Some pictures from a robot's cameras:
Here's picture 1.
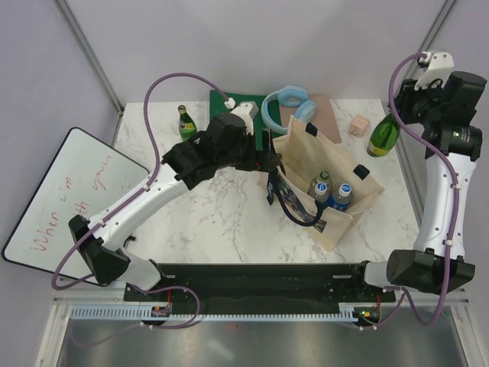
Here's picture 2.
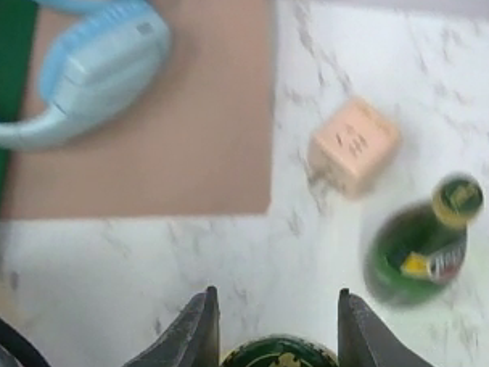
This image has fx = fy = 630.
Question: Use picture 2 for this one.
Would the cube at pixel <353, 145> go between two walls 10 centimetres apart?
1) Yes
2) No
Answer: 1) Yes

